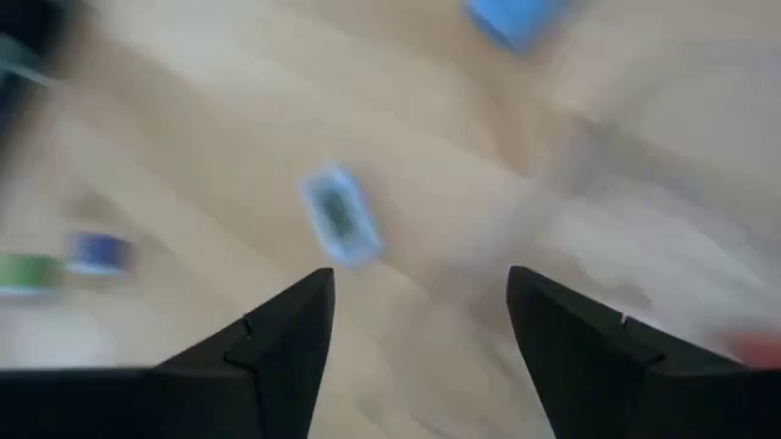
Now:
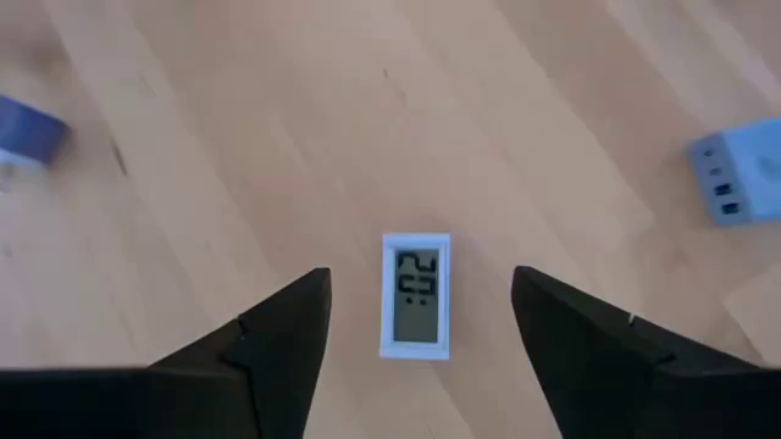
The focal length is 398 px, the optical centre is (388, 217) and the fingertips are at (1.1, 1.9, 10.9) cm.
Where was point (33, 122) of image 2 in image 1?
[105, 245]
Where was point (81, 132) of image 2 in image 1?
[137, 243]
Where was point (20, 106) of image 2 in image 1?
[91, 239]
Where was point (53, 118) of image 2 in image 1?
[116, 239]
